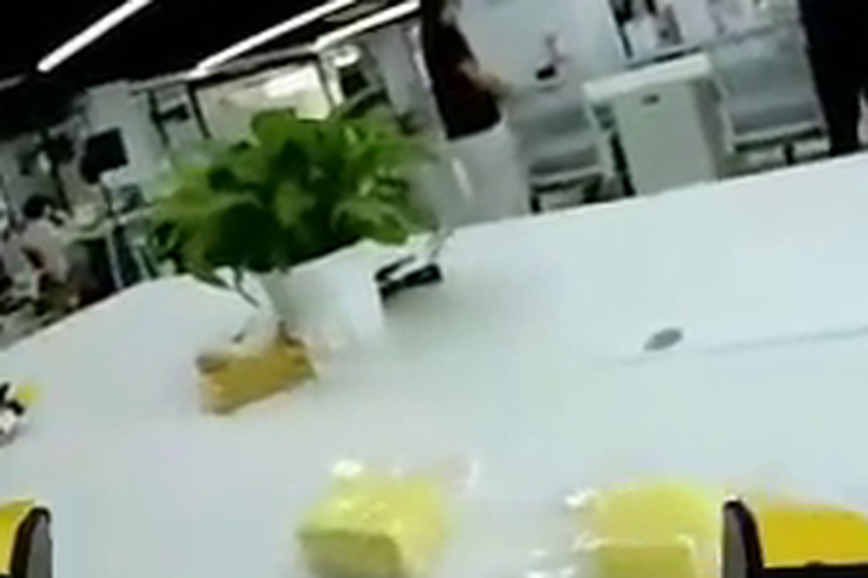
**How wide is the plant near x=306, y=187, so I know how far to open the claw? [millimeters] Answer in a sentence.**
From the image, the width of the plant near x=306, y=187 is estimated at 188 mm.

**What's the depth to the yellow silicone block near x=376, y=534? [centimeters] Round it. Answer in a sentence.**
The yellow silicone block near x=376, y=534 lies at roughly 43 cm from the camera.

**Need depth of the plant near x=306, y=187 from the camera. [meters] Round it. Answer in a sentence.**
The plant near x=306, y=187 lies at roughly 0.89 m from the camera.

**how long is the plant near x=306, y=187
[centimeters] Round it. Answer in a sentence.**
In the real world, the longest dimension of the plant near x=306, y=187 is about 35 cm.

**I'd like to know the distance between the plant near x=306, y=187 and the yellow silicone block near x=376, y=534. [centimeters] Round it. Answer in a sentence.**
A straight line from the plant near x=306, y=187 to the yellow silicone block near x=376, y=534 would be 52 cm long.

